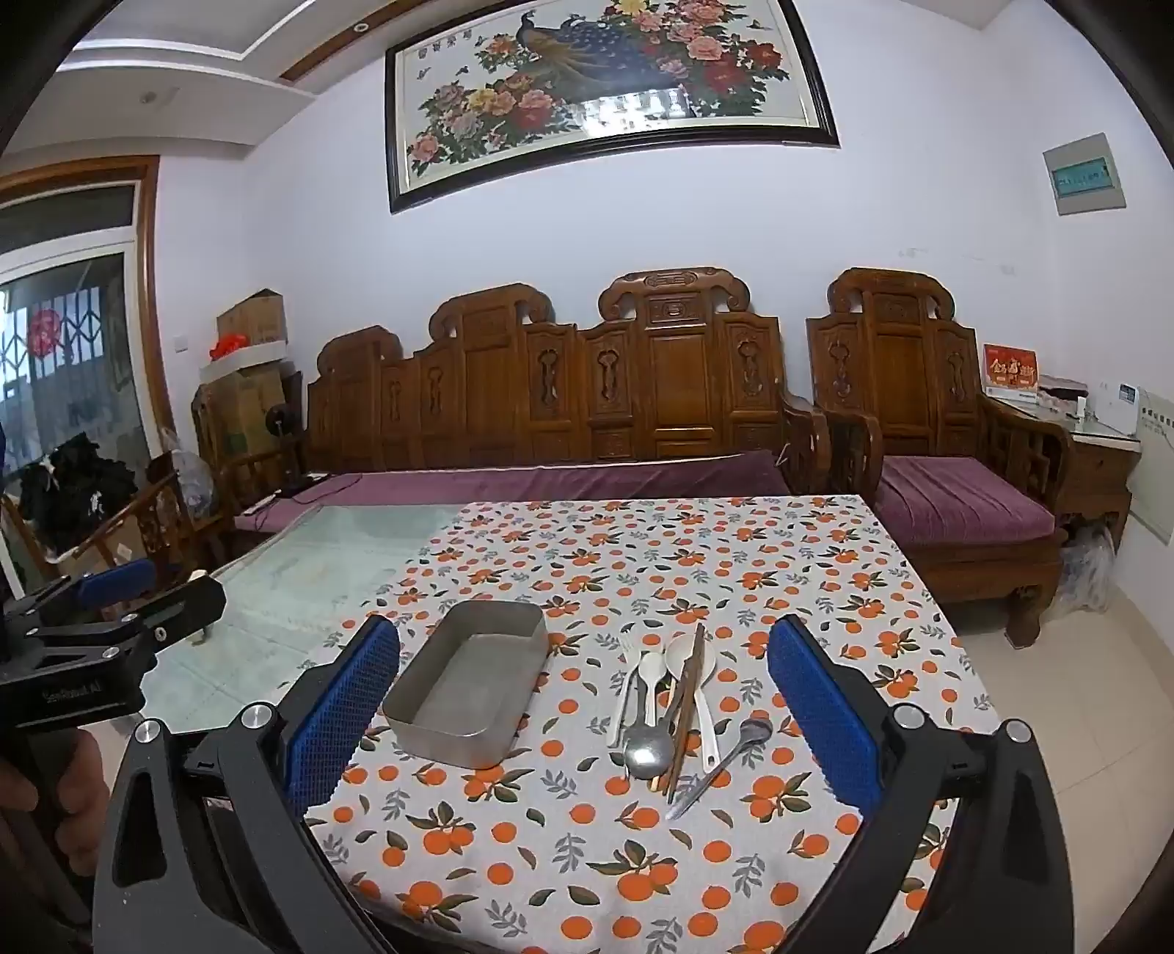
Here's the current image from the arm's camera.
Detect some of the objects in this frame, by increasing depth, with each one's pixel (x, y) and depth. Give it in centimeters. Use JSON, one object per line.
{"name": "metal spoon", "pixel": [649, 749], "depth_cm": 35.1}
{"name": "metal spoon", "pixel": [753, 731], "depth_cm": 36.3}
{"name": "brown wooden chopsticks", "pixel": [693, 665], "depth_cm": 43.5}
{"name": "rectangular metal tray", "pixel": [462, 699], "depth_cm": 44.8}
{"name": "white plastic spoon", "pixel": [651, 665], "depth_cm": 45.4}
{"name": "white plastic spoon", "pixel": [677, 654], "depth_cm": 47.0}
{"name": "wooden sofa", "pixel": [677, 363], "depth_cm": 146.5}
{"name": "cardboard box", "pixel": [216, 443], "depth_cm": 159.2}
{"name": "cardboard box", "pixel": [238, 403], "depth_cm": 161.2}
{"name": "cardboard box", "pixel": [260, 318], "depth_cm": 174.4}

